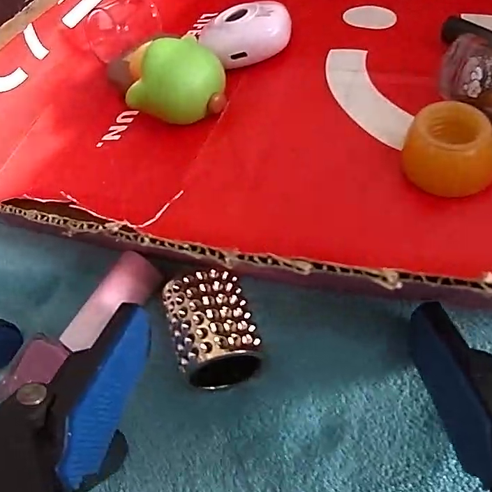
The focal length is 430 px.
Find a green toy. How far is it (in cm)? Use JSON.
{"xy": [175, 86], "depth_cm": 18.2}
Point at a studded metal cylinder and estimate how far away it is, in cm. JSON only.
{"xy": [213, 331], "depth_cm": 11.0}
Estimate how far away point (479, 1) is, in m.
0.231
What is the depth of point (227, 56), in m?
0.210
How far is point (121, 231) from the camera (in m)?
0.115
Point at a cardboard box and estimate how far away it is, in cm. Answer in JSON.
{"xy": [346, 271], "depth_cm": 9.1}
